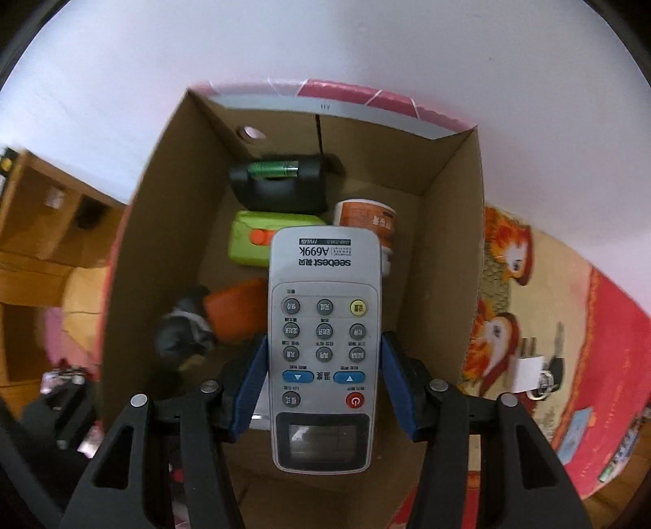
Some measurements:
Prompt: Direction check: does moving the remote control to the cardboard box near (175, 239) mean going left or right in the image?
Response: Left.

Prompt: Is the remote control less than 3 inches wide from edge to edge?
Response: Yes.

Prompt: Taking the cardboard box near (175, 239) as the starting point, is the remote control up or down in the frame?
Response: Down.

